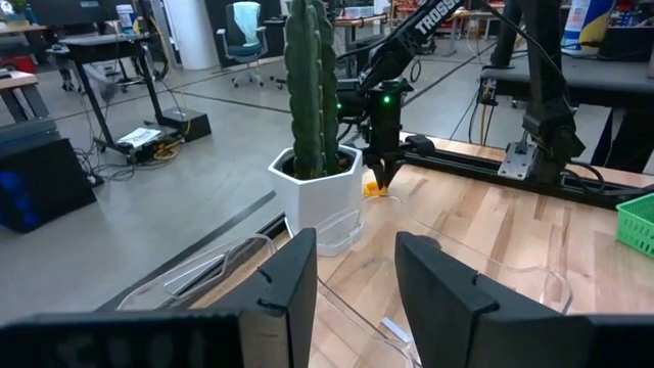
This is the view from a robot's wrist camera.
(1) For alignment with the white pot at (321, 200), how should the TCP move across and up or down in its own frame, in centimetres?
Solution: left by 2.3 centimetres and down by 12.2 centimetres
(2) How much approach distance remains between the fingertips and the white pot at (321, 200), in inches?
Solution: roughly 13.2 inches
